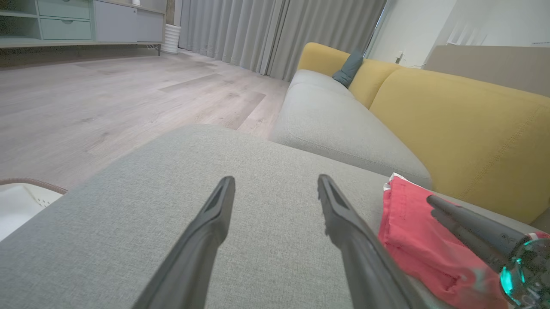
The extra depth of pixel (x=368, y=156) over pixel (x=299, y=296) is 47.1 cm.
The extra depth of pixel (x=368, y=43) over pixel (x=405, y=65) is 134.5 cm.
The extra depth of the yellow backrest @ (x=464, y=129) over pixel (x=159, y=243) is 47.2 cm.
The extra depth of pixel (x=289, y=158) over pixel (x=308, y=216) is 14.9 cm.
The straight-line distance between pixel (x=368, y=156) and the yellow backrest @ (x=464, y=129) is 34.8 cm.
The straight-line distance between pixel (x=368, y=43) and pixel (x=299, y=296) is 391.1 cm.
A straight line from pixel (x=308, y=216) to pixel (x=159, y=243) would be 18.4 cm long.
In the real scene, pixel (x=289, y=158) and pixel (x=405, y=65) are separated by 206.1 cm, point to point.
